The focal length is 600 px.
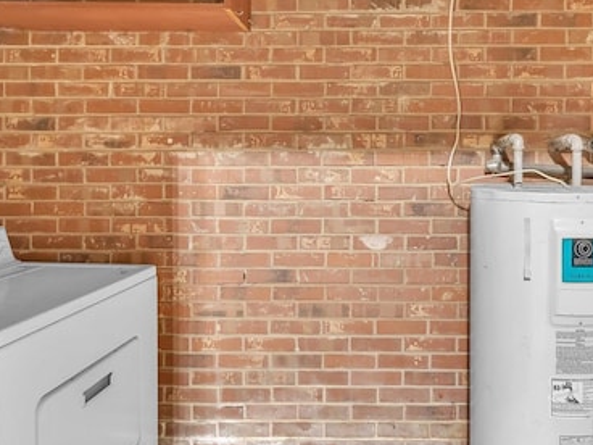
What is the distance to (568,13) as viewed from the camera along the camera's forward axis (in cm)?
219

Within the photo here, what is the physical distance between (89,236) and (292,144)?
90cm

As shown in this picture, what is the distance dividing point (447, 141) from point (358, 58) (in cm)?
48

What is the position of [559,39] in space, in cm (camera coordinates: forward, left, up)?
(220, -103, 72)

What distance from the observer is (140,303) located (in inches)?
84.2

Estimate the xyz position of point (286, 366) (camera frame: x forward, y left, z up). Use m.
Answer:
(2.44, 0.03, -0.57)

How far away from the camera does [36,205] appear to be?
8.36 ft

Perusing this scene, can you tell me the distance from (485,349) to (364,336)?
0.56m

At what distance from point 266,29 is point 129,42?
55 centimetres

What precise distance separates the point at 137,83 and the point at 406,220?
47.4 inches

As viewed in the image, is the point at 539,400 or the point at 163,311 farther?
the point at 163,311

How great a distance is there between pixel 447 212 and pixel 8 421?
1579mm

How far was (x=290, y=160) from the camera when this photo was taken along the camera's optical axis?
2.38m

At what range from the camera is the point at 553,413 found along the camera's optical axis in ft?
5.92

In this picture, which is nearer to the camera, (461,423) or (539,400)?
(539,400)

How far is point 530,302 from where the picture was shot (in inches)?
70.9

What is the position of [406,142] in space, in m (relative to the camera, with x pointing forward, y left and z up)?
(2.32, -0.44, 0.32)

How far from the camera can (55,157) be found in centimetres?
252

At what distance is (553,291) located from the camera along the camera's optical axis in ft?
5.81

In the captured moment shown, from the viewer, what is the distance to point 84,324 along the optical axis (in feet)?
5.82

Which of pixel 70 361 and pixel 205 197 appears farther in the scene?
pixel 205 197
